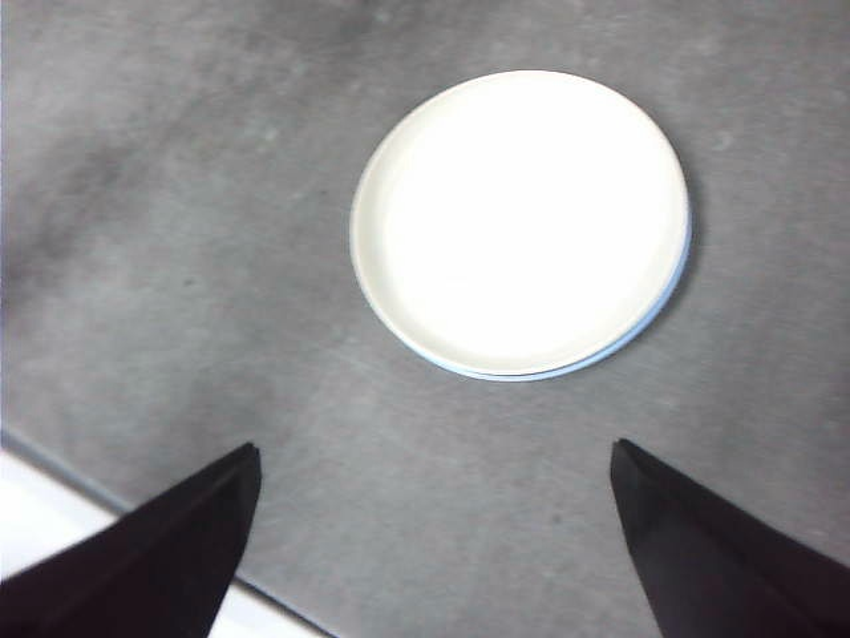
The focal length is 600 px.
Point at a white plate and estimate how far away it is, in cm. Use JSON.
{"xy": [517, 221], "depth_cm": 39.8}
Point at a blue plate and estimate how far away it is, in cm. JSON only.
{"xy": [663, 299], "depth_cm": 34.1}
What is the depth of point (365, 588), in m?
0.34
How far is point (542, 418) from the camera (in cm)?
35.3
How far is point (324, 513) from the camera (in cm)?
36.4
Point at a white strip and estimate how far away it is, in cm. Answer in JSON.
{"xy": [52, 533], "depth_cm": 40.2}
